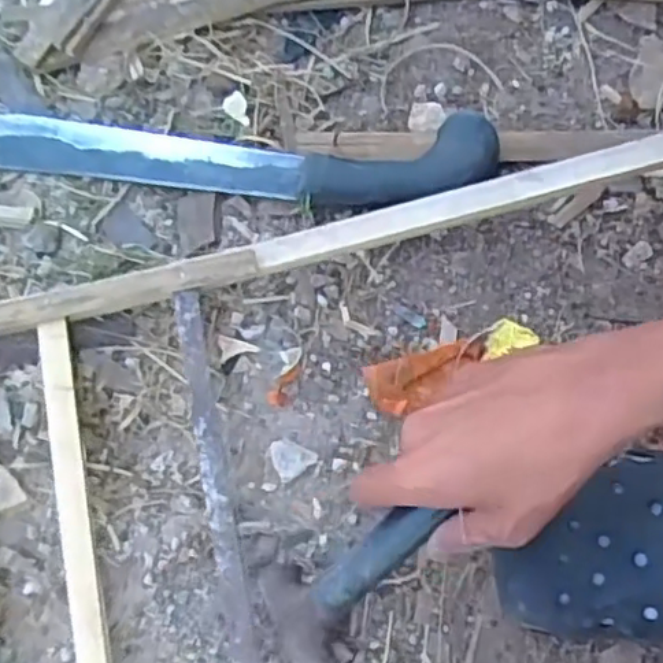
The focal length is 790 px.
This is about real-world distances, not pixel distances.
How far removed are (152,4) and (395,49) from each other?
0.18 m

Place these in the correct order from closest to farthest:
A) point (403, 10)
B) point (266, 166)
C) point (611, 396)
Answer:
point (611, 396)
point (266, 166)
point (403, 10)

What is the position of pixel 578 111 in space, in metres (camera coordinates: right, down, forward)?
(0.188, -0.167, 0.594)

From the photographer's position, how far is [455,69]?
60.8 cm

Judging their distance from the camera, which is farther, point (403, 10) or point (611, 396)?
point (403, 10)

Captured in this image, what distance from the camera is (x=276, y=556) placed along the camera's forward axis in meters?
0.51

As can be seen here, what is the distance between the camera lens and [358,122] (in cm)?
60.2

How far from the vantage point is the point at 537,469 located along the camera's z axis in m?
0.37

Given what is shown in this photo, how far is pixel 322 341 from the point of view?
549 mm

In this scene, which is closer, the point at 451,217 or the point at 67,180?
the point at 451,217

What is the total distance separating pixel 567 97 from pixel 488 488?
35.1cm

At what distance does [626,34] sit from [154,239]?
0.41m

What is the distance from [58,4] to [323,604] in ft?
1.50

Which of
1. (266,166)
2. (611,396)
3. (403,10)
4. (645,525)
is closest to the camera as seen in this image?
(611,396)

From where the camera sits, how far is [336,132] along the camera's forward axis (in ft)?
1.93

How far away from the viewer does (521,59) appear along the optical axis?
61.3 cm

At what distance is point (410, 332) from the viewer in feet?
1.81

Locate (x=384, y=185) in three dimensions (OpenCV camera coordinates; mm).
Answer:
(37, -101, 548)

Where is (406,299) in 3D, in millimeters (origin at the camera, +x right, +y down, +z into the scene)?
(53, -23, 559)

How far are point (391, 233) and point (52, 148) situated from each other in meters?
0.26

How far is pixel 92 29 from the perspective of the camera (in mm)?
579

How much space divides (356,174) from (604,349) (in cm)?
24.3

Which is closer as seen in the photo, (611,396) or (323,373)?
(611,396)
